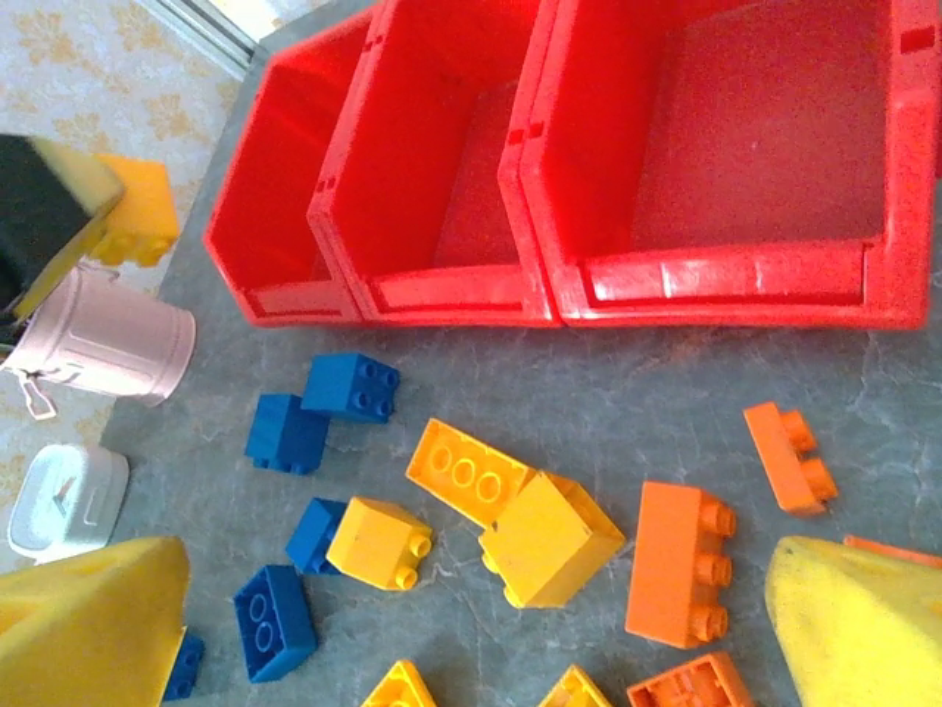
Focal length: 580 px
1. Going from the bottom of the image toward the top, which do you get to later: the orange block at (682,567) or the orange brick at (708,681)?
the orange block
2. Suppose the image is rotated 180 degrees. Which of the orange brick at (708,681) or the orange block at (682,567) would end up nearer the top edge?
the orange brick
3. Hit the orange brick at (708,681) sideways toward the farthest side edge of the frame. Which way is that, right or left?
left
